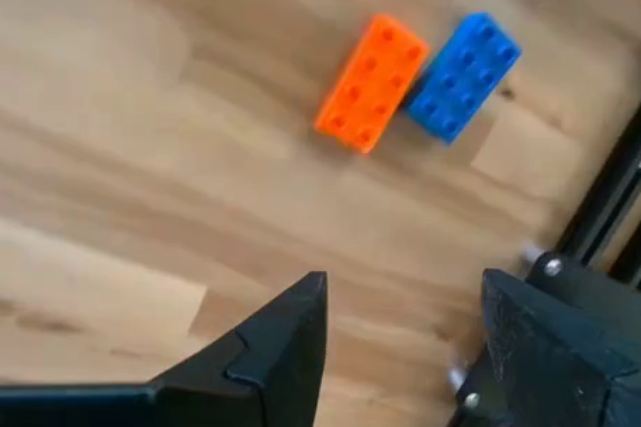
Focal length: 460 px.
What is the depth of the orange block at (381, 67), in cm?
22.8
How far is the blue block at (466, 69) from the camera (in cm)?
23.9
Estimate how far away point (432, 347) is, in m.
0.317
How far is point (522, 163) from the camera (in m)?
0.289
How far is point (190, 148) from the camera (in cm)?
24.2
